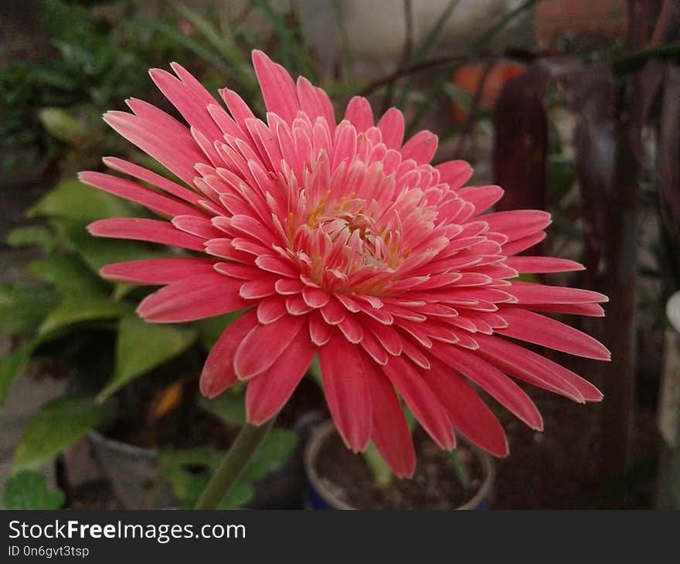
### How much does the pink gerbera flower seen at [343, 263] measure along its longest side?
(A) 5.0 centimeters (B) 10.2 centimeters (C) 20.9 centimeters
(B) 10.2 centimeters

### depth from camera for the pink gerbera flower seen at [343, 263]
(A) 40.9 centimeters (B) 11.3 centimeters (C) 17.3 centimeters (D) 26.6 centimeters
(C) 17.3 centimeters

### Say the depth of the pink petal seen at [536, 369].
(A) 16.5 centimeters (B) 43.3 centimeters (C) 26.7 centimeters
(A) 16.5 centimeters

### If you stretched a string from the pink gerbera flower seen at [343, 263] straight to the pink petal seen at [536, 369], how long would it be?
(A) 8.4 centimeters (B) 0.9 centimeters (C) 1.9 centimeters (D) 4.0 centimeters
(D) 4.0 centimeters

